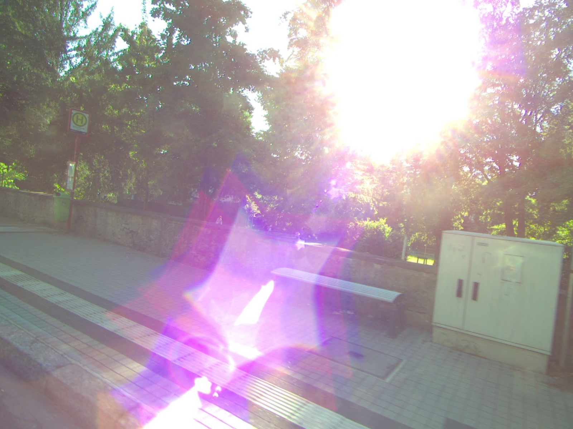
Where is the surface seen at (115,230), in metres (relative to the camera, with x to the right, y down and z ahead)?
(-4.01, 0.37, 8.56)

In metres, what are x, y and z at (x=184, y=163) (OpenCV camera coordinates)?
(-2.52, -1.22, 8.97)

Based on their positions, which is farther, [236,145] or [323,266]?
[236,145]

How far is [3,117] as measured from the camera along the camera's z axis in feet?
44.8

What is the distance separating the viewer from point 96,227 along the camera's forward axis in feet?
29.7

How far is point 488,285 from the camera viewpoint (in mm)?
3688

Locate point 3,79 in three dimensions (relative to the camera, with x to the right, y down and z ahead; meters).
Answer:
(-10.19, -4.66, 13.45)

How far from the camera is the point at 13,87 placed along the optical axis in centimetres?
1294

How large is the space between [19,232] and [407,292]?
30.2 ft

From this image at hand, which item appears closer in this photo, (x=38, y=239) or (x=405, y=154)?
(x=405, y=154)

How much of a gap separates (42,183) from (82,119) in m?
7.65

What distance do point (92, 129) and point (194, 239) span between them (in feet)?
23.4

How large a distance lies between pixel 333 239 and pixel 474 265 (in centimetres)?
592

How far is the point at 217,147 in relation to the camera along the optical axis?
9220 millimetres

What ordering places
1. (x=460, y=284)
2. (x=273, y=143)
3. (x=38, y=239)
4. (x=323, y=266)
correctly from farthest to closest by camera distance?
(x=273, y=143), (x=38, y=239), (x=323, y=266), (x=460, y=284)

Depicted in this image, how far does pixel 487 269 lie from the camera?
3.70 m

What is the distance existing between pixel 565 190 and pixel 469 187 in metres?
27.8

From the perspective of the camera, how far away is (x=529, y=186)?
24.8 feet

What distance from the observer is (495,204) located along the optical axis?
897 centimetres

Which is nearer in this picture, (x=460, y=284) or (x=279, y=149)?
(x=460, y=284)

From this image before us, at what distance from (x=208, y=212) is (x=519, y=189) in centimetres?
847

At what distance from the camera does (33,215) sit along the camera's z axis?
1102cm

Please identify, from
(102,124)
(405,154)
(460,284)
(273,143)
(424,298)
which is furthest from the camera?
(273,143)
